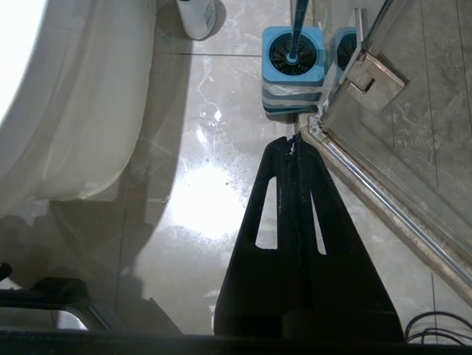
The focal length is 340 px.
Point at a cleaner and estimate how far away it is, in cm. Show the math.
Pixel: (193, 4)
Opposite edges: (178, 9), (213, 1)
Span in the image = √((213 - 178)² + (9 - 1)²) = 36 px
Actual span ≈ 6.4 cm
Depth = focal length · actual span / span in the image = 340 · 6.4 / 36 = 60.4 cm
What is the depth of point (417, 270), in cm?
56.2
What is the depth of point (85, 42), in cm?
34.6
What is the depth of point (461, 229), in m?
0.50
